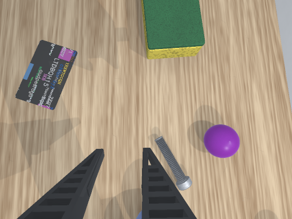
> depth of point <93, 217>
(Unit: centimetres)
Around 20.4 centimetres.
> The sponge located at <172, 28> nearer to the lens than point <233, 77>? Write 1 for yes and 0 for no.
1
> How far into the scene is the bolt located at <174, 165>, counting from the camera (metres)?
Around 0.203 metres.
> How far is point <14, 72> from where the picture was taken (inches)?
Around 8.8 inches.
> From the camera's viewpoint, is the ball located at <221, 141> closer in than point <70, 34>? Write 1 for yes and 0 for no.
1
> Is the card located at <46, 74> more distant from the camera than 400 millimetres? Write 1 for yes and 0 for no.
0
